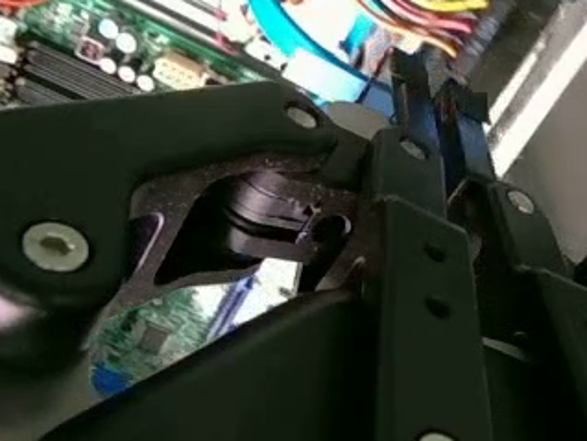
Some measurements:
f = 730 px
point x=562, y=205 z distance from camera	29.0 cm
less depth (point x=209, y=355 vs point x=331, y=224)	point x=209, y=355
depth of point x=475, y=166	13.4 cm
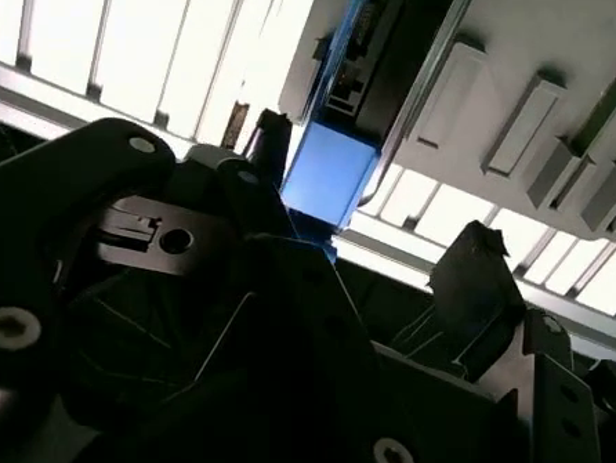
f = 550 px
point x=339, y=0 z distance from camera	26.9 cm
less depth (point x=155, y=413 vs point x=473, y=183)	point x=155, y=413
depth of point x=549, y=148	29.0 cm
